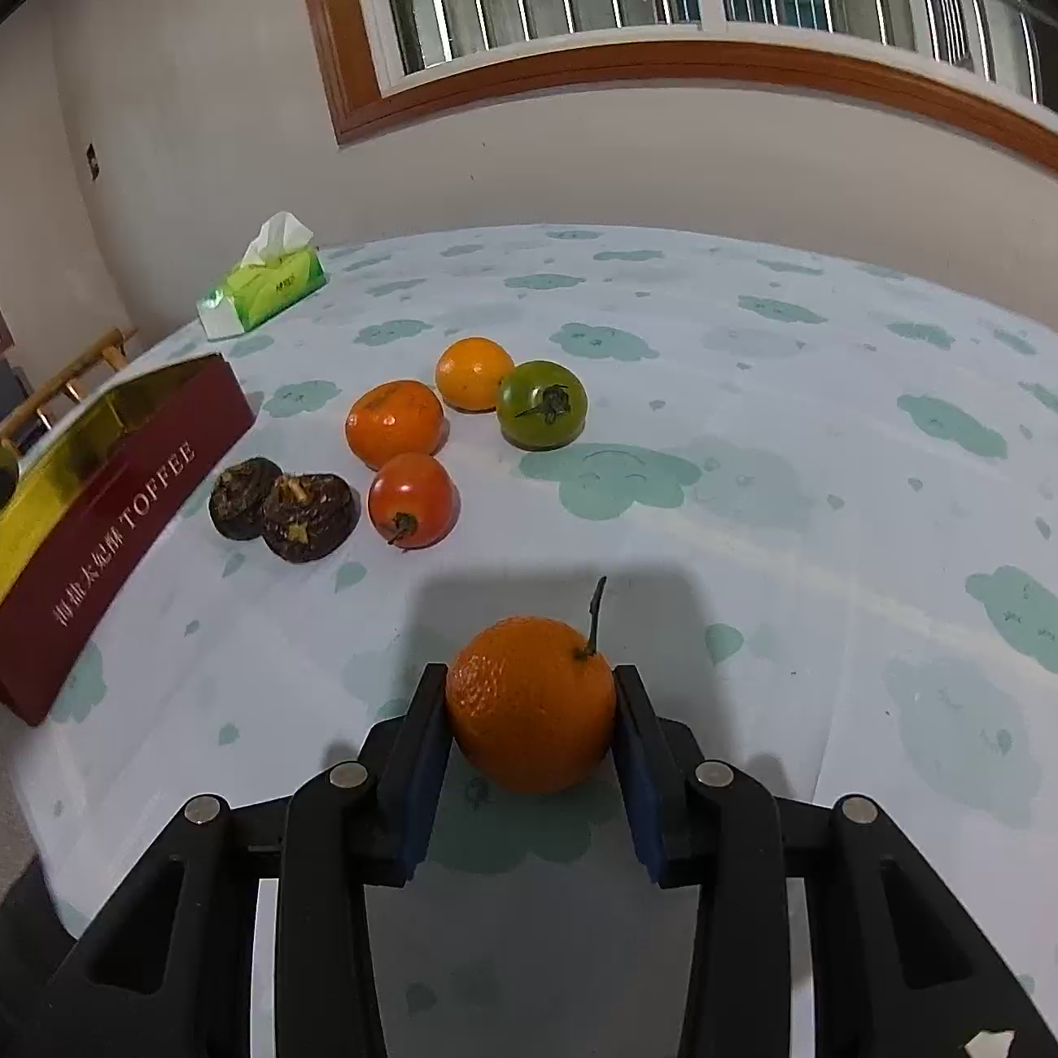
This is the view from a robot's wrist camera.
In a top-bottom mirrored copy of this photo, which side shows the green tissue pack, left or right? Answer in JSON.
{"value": "left"}
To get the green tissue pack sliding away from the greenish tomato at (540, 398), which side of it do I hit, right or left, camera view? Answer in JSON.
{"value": "right"}
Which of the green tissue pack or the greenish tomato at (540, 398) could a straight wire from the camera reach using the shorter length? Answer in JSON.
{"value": "the greenish tomato"}
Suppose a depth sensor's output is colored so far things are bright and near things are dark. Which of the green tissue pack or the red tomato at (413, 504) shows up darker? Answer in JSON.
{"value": "the red tomato"}
